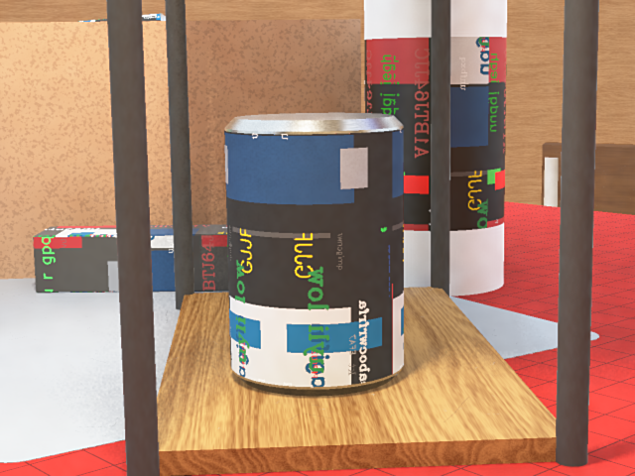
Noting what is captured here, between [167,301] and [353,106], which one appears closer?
[167,301]

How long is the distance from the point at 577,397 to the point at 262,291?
130mm

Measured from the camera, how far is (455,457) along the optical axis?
38.9 centimetres

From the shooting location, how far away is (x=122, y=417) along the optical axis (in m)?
0.447

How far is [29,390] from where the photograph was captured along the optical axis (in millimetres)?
487

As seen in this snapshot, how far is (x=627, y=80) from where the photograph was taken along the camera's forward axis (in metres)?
3.771

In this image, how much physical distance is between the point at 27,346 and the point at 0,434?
13.9 cm

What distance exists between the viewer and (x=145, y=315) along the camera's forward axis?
1.212 feet

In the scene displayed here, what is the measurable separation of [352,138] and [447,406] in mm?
110

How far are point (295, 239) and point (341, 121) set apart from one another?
0.049 m

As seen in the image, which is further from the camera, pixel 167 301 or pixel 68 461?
pixel 167 301

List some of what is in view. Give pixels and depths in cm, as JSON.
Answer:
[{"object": "can", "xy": [316, 251], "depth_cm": 42.9}]

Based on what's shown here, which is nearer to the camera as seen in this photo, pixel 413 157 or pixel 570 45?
pixel 570 45

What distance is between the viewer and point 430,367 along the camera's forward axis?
48.2 centimetres

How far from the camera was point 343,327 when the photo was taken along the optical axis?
43.6 cm

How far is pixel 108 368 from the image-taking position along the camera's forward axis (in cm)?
52.1

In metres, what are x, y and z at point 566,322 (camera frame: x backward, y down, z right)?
(-0.380, 0.029, 0.085)

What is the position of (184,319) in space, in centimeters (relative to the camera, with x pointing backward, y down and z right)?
(-57.9, 4.3, -7.0)
